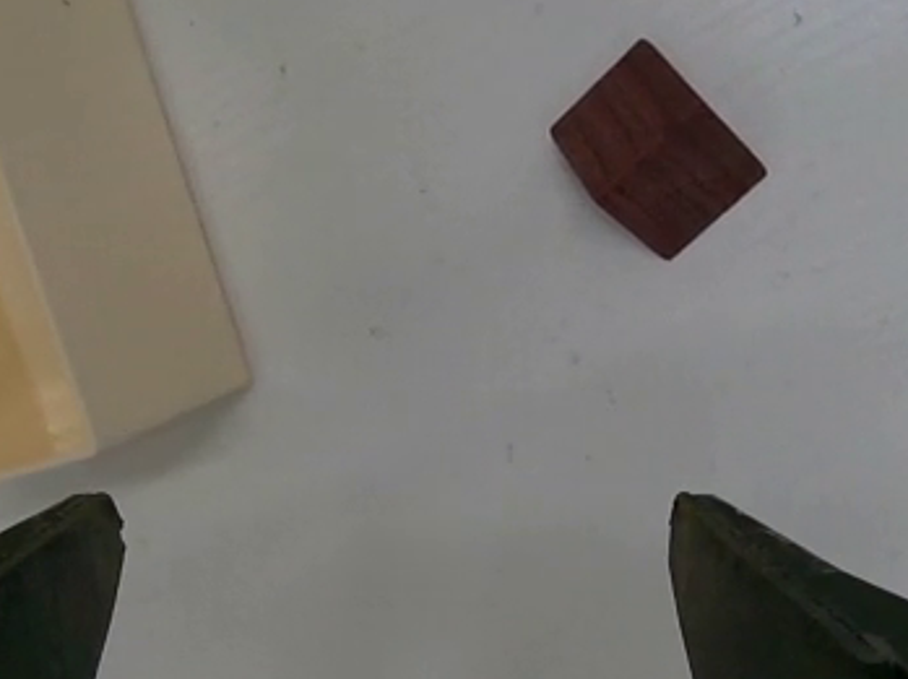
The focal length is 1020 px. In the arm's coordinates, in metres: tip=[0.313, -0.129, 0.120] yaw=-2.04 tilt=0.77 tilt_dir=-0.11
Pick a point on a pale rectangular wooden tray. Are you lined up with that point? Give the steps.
Pale rectangular wooden tray: at (16, 79)
Where the gripper would land if it went straight down: (545, 396)
Error right in the picture ≈ -0.099 m
Error up in the picture ≈ 0.072 m
Picture right, in the arm's axes = (cos(yaw), sin(yaw)) = (cos(-2.04), sin(-2.04)) = (-0.452, -0.892)
Picture up, in the arm's axes = (-sin(yaw), cos(yaw)) = (0.892, -0.452)
Move = error right · picture right + error up · picture up = -0.099 · (-0.452, -0.892) + 0.072 · (0.892, -0.452) = (0.109, 0.056) m
Goal = tip + move = (0.313, -0.129) + (0.109, 0.056) = (0.422, -0.073) m
Length of the move = √(0.109² + 0.056²) = 0.123 m
Lined up (within 0.02 m)? 0.123 ≥ 0.02, so no
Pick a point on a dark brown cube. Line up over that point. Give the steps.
Dark brown cube: at (659, 152)
Where the gripper would land if it went straight down: (545, 396)
Error right in the picture ≈ 0.027 m
Error up in the picture ≈ 0.057 m
Picture right, in the arm's axes = (cos(yaw), sin(yaw)) = (cos(-2.04), sin(-2.04)) = (-0.452, -0.892)
Picture up, in the arm's axes = (-sin(yaw), cos(yaw)) = (0.892, -0.452)
Move = error right · picture right + error up · picture up = 0.027 · (-0.452, -0.892) + 0.057 · (0.892, -0.452) = (0.039, -0.050) m
Goal = tip + move = (0.313, -0.129) + (0.039, -0.050) = (0.352, -0.179) m
Length of the move = √(0.039² + (-0.050)²) = 0.063 m
Lined up before moving (within 0.02 m)? 0.063 ≥ 0.02, so no
